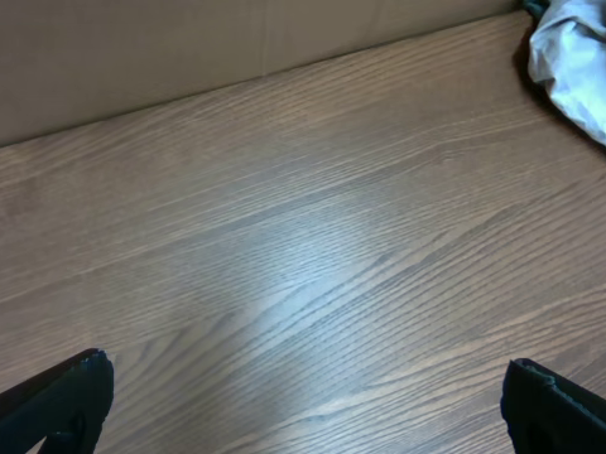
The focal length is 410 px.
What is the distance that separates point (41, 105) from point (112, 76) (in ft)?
0.263

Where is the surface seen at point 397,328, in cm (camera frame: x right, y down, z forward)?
(10.2, 11.0, 44.2)

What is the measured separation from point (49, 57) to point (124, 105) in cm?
11.0

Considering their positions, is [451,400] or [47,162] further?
[47,162]

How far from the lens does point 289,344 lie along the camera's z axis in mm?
429

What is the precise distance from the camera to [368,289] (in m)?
0.451

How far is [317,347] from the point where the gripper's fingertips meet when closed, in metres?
0.348

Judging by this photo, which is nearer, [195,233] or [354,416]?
[354,416]

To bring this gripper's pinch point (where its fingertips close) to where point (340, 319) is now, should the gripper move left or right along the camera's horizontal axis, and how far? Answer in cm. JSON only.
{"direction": "right", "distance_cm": 3.9}

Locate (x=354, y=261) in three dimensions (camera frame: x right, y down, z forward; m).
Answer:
(0.057, 0.039, 0.459)

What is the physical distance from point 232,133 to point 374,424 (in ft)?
1.171

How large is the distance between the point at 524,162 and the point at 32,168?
58.3cm

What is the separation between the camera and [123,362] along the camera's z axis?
0.411 m

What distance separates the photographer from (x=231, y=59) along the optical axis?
0.454 metres

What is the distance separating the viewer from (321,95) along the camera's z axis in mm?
511

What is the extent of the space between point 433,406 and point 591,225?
300mm

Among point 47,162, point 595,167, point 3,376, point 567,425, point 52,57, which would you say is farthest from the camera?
point 595,167

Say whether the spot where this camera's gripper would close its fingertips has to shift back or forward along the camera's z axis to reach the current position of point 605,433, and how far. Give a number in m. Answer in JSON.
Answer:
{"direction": "back", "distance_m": 0.033}

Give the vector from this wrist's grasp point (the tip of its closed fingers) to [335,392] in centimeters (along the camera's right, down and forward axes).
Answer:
(3.2, 13.7, 32.5)

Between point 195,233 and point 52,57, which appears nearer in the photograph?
point 52,57

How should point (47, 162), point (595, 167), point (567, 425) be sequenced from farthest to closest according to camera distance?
point (595, 167) → point (47, 162) → point (567, 425)

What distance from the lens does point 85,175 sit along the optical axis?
459mm

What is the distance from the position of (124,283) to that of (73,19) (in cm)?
24.7

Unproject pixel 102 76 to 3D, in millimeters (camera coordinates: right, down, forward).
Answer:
(-197, -149, 406)

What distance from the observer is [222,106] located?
495 millimetres

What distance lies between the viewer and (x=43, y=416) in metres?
0.073

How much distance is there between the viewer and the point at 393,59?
535 mm
